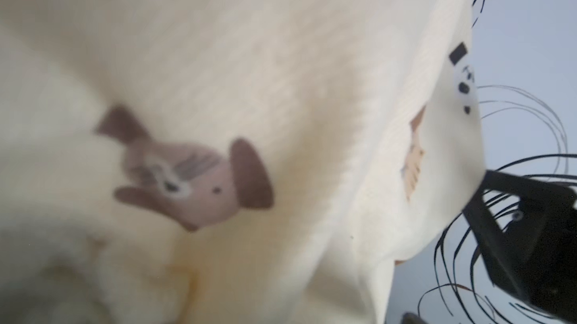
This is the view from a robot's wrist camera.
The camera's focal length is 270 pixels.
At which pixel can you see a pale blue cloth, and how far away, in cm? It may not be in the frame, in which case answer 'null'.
null

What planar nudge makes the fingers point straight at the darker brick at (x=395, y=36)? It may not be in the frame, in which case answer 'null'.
null

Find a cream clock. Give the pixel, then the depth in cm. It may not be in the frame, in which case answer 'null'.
null

